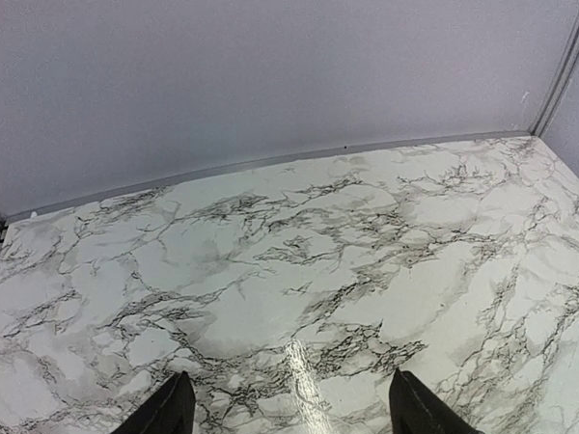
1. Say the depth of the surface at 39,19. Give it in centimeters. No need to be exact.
About 25 cm.
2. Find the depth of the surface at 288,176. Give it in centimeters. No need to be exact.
I'd say 48 cm.
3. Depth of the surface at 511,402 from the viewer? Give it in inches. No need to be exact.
I'd say 10 in.
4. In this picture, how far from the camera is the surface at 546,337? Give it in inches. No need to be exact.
12 in, roughly.
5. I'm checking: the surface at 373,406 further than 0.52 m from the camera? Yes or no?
no
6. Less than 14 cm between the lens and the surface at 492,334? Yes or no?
no
